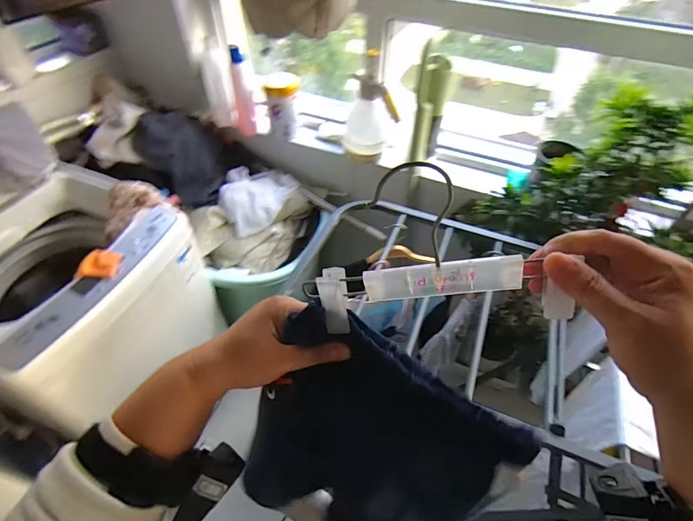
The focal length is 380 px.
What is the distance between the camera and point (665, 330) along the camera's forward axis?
209 mm

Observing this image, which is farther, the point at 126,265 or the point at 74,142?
the point at 74,142

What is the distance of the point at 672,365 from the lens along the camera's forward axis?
0.688ft

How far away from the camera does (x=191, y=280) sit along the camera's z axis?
103.6 cm

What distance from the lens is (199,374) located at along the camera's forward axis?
0.299 m

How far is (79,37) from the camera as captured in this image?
130.8 centimetres

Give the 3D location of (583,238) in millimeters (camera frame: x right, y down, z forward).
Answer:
(156, -14, 248)

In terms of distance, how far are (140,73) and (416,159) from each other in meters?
1.086

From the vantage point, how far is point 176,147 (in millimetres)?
1280

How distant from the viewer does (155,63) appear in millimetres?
1385

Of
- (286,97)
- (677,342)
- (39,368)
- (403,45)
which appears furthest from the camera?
(286,97)

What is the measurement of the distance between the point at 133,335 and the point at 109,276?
15.9 centimetres

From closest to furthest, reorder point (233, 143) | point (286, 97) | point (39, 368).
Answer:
1. point (39, 368)
2. point (286, 97)
3. point (233, 143)

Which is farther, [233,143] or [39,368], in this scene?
[233,143]

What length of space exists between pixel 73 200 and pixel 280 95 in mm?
712

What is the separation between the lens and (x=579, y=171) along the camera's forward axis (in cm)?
88.7

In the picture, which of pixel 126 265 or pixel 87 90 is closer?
pixel 126 265

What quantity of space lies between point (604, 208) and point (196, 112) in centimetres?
134.2

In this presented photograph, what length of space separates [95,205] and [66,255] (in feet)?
0.539

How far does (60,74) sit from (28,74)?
85 mm

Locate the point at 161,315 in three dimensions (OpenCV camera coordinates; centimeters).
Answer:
(-46.3, 13.6, 93.9)

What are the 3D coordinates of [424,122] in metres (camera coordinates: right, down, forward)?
(0.235, -0.420, 1.154)

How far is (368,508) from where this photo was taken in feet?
1.201
